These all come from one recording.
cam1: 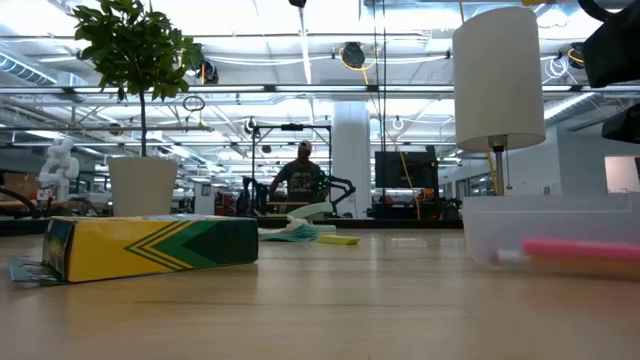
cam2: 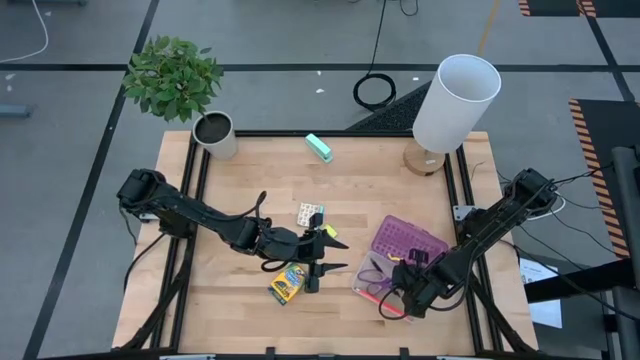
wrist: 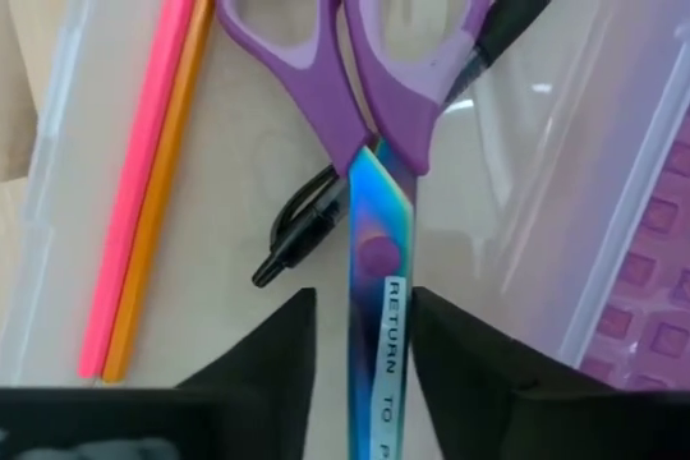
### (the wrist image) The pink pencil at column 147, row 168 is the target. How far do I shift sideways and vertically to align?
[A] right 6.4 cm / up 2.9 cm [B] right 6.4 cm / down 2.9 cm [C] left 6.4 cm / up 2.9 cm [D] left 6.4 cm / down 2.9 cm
C

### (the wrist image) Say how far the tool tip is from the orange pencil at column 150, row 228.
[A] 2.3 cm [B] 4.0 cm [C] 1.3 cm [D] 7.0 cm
D

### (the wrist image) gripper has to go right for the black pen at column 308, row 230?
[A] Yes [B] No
B

